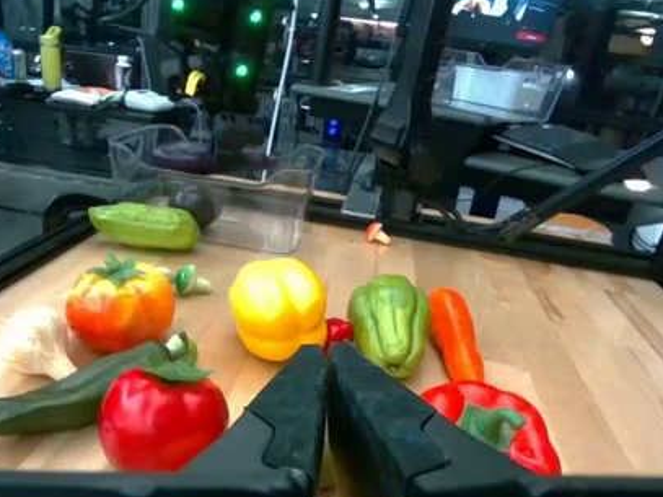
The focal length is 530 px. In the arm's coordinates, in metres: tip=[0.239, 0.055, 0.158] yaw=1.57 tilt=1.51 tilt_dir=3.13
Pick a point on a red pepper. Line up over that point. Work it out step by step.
Red pepper: pixel (494, 414)
Where the gripper would land: below the picture
Error right in the picture ≈ 0.109 m
Error up in the picture ≈ 0.123 m
Picture right, in the arm's axes = (cos(yaw), sin(yaw)) = (cos(1.57), sin(1.57)) = (0.001, 1.000)
Picture up, in the arm's axes = (-sin(yaw), cos(yaw)) = (-1.000, 0.001)
Move = error right × picture right + error up × picture up = 0.109 × (0.001, 1.000) + 0.123 × (-1.000, 0.001) = (-0.123, 0.109) m
Goal = tip + move = (0.239, 0.055) + (-0.123, 0.109) = (0.116, 0.164) m
Distance to move = √((-0.123)² + 0.109²) = 0.164 m
Lined up already (within 0.02 m)? 0.164 ≥ 0.02, so no
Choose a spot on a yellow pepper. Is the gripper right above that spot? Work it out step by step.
Yellow pepper: pixel (277, 294)
Where the gripper would land: below the picture
Error right in the picture ≈ 0.000 m
Error up in the picture ≈ 0.275 m
Picture right, in the arm's axes = (cos(yaw), sin(yaw)) = (cos(1.57), sin(1.57)) = (0.001, 1.000)
Picture up, in the arm's axes = (-sin(yaw), cos(yaw)) = (-1.000, 0.001)
Move = error right × picture right + error up × picture up = 0.000 × (0.001, 1.000) + 0.275 × (-1.000, 0.001) = (-0.275, 0.000) m
Goal = tip + move = (0.239, 0.055) + (-0.275, 0.000) = (-0.036, 0.055) m
Distance to move = √((-0.275)² + 0.000²) = 0.275 m
Lined up (within 0.02 m)? 0.275 ≥ 0.02, so no
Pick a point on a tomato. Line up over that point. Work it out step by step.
Tomato: pixel (121, 294)
Where the gripper would land: below the picture
Error right in the picture ≈ -0.116 m
Error up in the picture ≈ 0.260 m
Picture right, in the arm's axes = (cos(yaw), sin(yaw)) = (cos(1.57), sin(1.57)) = (0.001, 1.000)
Picture up, in the arm's axes = (-sin(yaw), cos(yaw)) = (-1.000, 0.001)
Move = error right × picture right + error up × picture up = -0.116 × (0.001, 1.000) + 0.260 × (-1.000, 0.001) = (-0.260, -0.116) m
Goal = tip + move = (0.239, 0.055) + (-0.260, -0.116) = (-0.021, -0.061) m
Distance to move = √((-0.260)² + (-0.116)²) = 0.285 m
Lined up already (within 0.02 m)? 0.285 ≥ 0.02, so no
